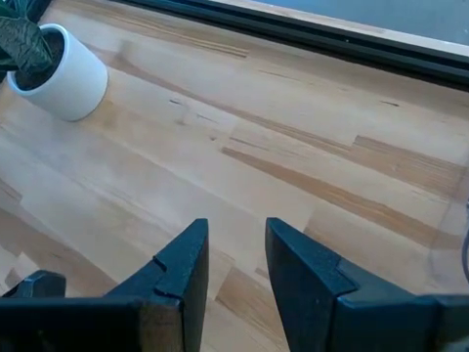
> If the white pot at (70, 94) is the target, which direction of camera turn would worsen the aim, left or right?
right
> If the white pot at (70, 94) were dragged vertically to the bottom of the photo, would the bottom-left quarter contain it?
yes
